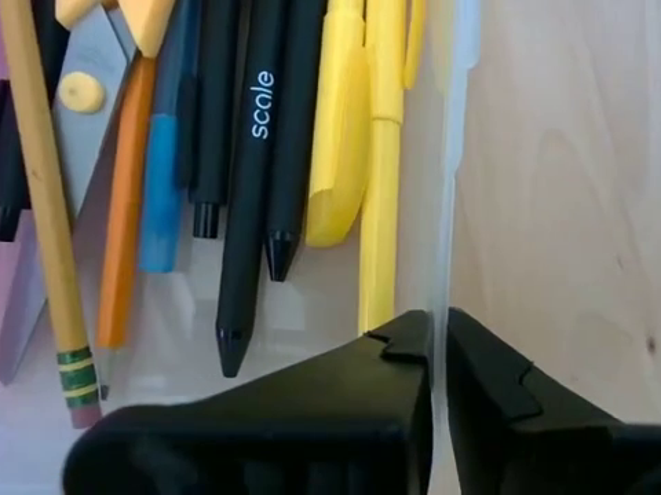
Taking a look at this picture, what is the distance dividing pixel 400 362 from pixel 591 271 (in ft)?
0.246

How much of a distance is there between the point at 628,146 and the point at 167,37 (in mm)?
133

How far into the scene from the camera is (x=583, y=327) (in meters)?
0.115

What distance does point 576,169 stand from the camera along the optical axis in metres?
0.123

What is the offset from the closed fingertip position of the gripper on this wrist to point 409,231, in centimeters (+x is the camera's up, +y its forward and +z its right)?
(2.5, 1.8, 0.2)

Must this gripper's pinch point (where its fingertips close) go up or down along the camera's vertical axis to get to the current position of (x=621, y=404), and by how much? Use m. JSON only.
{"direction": "down", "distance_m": 0.023}

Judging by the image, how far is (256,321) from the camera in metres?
0.132

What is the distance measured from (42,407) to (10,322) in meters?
0.026

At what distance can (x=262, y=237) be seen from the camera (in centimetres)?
12.6

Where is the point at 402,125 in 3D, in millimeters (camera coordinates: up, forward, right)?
(36, 129, 21)

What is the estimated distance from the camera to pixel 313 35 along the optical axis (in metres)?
0.121

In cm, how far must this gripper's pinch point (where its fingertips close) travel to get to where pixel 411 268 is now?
2.0

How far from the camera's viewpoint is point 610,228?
120 millimetres

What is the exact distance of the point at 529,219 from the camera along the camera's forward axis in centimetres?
12.2

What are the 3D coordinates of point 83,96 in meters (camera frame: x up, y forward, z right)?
(0.038, 0.120, -0.062)

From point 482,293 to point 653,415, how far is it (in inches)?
2.32

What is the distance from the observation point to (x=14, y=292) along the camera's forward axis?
0.133 meters

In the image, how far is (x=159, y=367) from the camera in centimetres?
13.4

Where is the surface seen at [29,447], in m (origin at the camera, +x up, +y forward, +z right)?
(-0.058, 0.136, -0.087)

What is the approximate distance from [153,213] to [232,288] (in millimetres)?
29

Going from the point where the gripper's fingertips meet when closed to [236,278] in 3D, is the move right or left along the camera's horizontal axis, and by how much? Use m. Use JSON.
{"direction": "left", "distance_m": 0.046}

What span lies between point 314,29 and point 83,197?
7.7 centimetres
